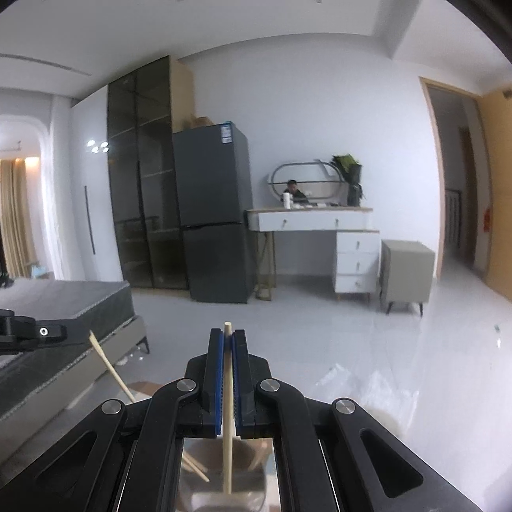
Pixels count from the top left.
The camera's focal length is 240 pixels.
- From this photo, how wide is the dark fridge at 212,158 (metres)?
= 0.506
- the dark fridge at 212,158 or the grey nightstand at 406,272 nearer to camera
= grey nightstand
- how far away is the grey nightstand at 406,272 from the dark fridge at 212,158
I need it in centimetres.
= 157.8
